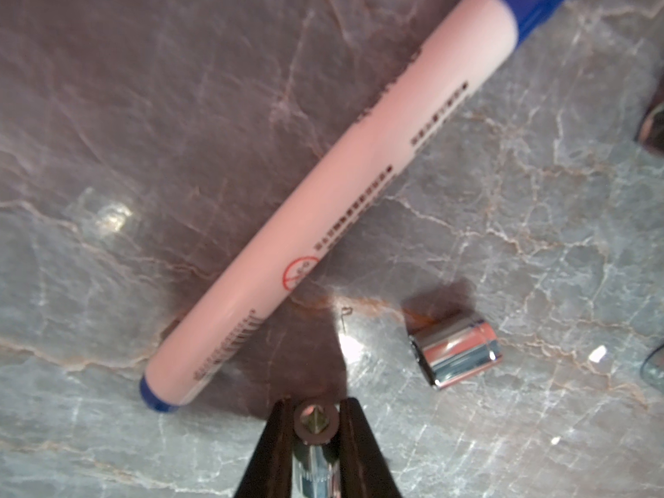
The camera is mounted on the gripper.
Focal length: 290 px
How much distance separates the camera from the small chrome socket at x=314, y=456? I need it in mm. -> Close to 85 mm.
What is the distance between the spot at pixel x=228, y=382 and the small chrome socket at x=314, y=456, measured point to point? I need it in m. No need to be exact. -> 0.03 m or so.
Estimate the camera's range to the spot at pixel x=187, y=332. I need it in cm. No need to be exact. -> About 7 cm.
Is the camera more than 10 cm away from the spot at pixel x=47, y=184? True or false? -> False.
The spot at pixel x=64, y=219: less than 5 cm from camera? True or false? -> False.
